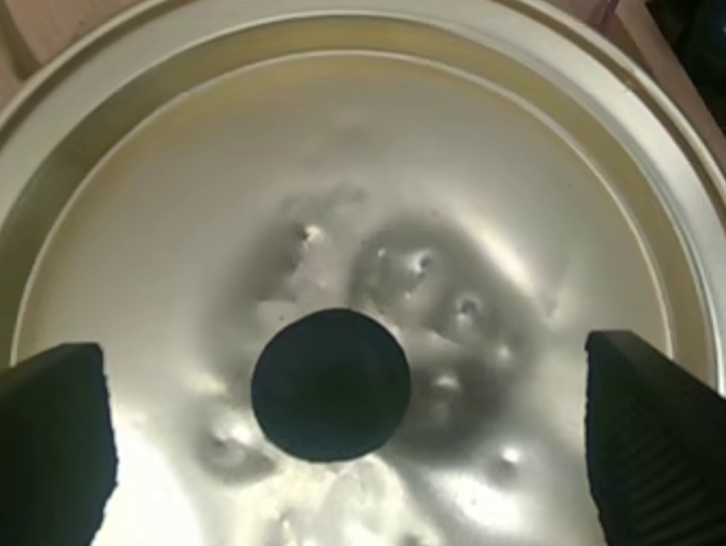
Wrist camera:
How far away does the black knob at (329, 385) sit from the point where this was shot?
It's about 14.0 centimeters away.
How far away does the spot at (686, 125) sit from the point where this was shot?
It's about 16.4 centimeters away.
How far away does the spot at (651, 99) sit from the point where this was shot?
It's about 16.4 centimeters away.
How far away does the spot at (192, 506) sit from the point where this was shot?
It's about 16.8 centimeters away.
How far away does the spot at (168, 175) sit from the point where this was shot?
It's about 17.7 centimeters away.
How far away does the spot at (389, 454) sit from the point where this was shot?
It's about 16.2 centimeters away.
